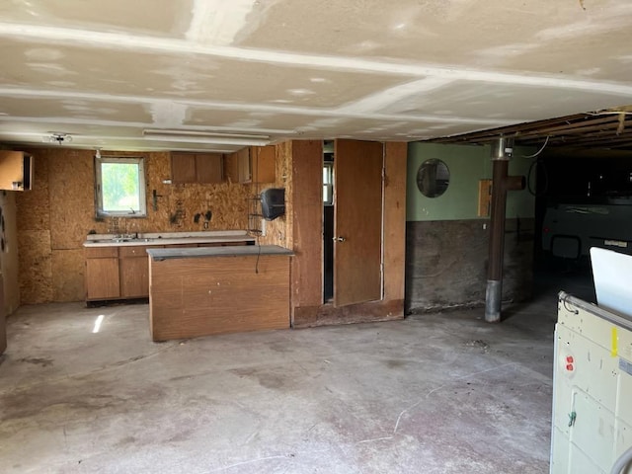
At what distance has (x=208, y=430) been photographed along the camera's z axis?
286cm

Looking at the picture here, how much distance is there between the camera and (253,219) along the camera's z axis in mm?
6828

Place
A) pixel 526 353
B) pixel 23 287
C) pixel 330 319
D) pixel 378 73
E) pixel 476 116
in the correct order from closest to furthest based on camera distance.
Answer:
pixel 378 73 < pixel 476 116 < pixel 526 353 < pixel 330 319 < pixel 23 287

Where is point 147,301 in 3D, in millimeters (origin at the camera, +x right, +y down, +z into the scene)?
(-2261, 869, 6227)

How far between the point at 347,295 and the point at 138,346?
214 centimetres

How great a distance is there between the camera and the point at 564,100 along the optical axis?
9.11ft

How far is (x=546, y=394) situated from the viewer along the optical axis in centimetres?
341

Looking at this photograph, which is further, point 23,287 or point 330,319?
point 23,287

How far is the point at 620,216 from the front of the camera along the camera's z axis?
7289 mm

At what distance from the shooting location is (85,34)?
1657mm

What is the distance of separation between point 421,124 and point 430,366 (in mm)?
2034

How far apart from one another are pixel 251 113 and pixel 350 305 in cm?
265

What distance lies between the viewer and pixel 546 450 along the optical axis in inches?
105

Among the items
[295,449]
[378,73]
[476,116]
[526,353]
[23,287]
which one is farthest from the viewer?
[23,287]

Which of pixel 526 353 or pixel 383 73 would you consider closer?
pixel 383 73

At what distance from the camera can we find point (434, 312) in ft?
18.6

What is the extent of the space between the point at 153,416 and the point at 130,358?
117 cm

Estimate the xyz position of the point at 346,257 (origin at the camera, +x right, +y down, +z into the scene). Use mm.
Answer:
(323, 217, 4965)

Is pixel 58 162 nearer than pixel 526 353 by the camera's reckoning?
No

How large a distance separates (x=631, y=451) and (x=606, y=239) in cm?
695

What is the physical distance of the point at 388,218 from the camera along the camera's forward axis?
525cm

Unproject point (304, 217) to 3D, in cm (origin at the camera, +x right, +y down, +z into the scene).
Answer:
(-12, -21, 496)

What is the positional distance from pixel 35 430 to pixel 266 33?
8.90ft
